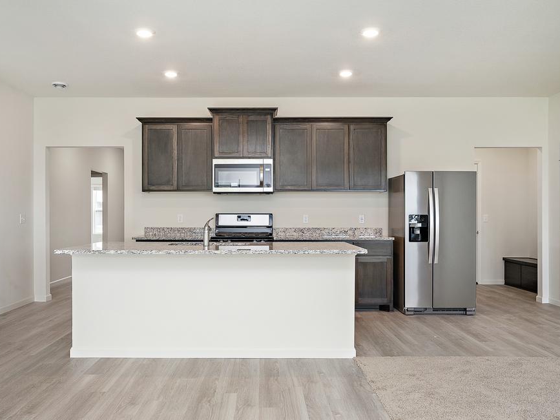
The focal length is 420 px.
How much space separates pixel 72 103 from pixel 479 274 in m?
6.49

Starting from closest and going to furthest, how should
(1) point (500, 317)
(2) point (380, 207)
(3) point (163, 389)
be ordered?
(3) point (163, 389) → (1) point (500, 317) → (2) point (380, 207)

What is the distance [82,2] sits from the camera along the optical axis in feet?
9.68

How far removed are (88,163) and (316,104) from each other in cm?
408

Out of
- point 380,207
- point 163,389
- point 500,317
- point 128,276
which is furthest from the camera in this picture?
point 380,207

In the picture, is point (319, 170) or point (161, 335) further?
point (319, 170)

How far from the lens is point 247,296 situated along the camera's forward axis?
332cm

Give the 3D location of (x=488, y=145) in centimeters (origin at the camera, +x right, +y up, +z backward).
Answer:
(271, 84, -550)

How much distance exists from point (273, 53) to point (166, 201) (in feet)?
8.19

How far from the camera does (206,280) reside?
10.9 ft

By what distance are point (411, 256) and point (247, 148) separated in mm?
2279

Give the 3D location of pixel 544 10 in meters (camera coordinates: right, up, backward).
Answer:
(1.91, 1.44, -3.05)

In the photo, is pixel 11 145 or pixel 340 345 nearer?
pixel 340 345

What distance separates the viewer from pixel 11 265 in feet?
16.1

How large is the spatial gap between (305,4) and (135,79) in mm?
2467

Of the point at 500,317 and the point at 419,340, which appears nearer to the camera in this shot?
the point at 419,340

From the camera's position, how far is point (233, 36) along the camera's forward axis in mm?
3523

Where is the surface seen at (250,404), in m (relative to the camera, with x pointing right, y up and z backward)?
(-0.18, -1.16, -2.51)

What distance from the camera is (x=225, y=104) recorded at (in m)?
5.47

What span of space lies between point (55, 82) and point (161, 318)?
314 cm

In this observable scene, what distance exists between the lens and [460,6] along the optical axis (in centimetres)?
300

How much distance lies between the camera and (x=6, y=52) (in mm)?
3850

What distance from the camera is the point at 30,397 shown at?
102 inches
